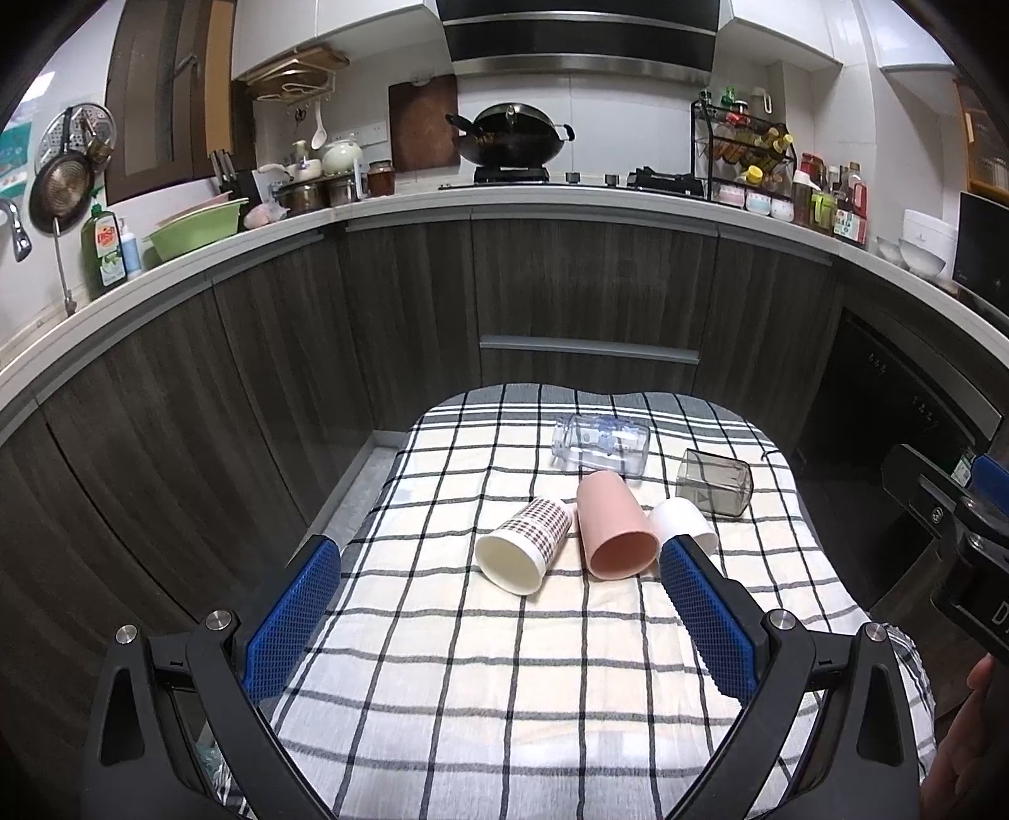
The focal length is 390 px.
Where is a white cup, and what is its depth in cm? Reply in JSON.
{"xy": [527, 543], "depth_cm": 33.6}
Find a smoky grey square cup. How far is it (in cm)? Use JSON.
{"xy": [716, 483], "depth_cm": 42.7}
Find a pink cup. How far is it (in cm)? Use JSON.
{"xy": [615, 527], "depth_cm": 34.0}
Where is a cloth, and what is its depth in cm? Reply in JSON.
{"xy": [505, 663], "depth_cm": 29.7}
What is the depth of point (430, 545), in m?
0.413
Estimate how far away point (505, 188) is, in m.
0.748
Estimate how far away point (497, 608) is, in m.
0.347
